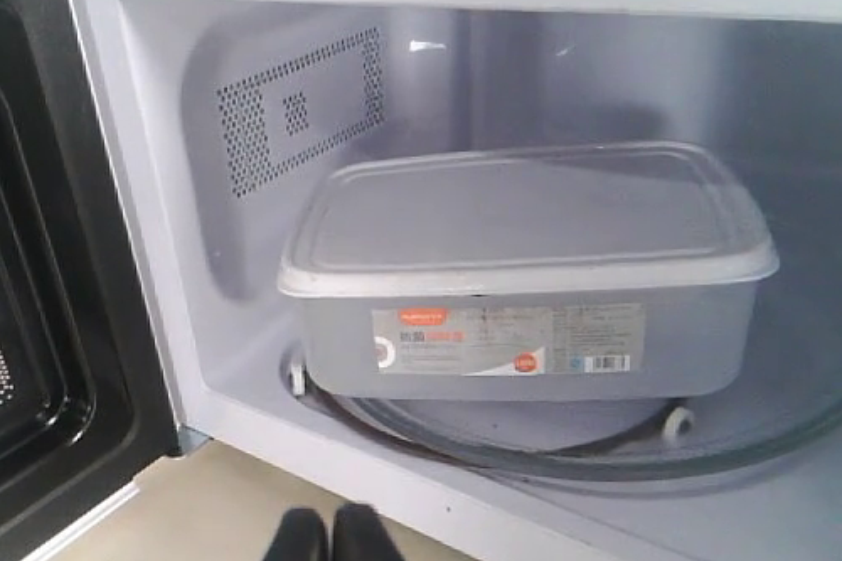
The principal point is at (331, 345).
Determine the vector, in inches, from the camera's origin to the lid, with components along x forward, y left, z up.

13.2, -4.6, 2.0

